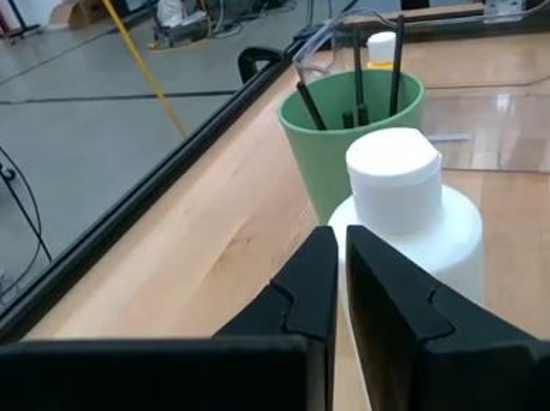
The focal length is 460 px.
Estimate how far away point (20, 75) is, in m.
4.828
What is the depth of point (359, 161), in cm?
13.4
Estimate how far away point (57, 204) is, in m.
2.307
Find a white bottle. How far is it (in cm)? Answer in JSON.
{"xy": [413, 211], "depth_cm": 13.2}
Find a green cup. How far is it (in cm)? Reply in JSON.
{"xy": [320, 147], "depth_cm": 25.1}
